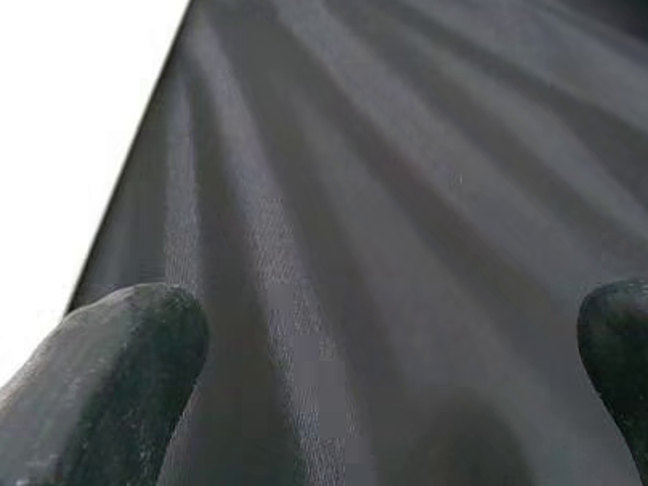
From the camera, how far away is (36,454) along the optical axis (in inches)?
2.28

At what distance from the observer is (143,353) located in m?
0.077

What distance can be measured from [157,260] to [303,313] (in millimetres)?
46

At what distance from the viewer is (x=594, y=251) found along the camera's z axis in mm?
173

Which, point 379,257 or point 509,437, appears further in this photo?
point 379,257

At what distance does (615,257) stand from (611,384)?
9.1 cm

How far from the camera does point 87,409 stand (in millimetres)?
64

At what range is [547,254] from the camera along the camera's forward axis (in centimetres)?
17.5

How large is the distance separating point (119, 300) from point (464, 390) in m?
0.093

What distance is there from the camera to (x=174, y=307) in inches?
3.57

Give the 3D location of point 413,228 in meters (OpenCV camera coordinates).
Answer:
(0.026, -0.004, 0.187)

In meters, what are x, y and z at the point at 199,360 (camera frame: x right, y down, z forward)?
(-0.019, 0.018, 0.100)

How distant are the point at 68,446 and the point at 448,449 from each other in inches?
4.02

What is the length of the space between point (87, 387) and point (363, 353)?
0.105 meters

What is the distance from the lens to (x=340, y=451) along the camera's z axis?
0.149 meters

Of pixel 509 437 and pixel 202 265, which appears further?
pixel 202 265

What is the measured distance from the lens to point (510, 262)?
174 millimetres

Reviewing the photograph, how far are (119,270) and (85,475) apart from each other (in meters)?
0.126

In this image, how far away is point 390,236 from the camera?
18.6cm

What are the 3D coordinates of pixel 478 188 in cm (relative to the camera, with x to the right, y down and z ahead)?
(4.6, -1.6, 19.1)
